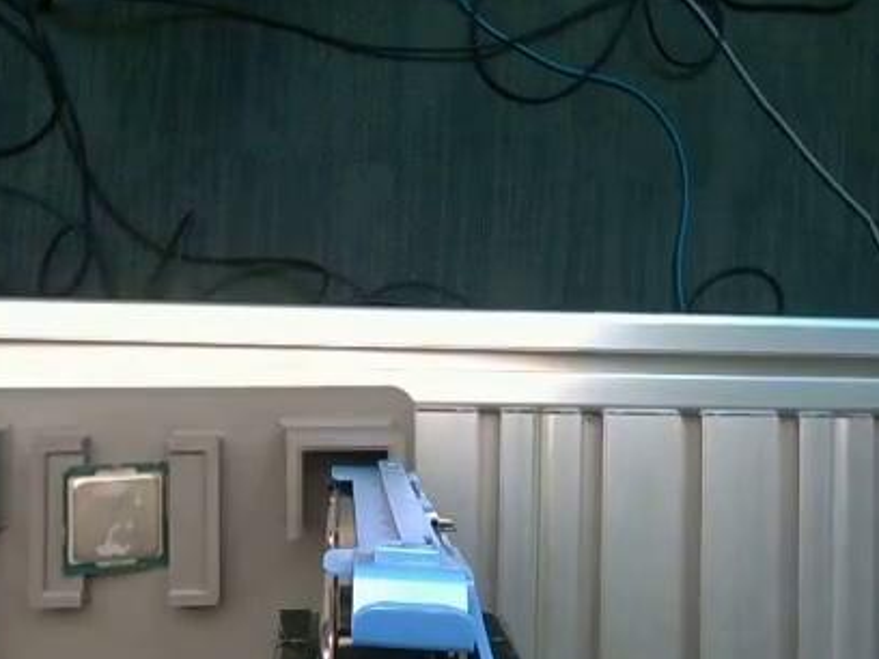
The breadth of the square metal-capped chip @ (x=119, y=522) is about 35 millimeters.
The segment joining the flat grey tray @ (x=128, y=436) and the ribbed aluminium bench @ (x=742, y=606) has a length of 243 millimeters.
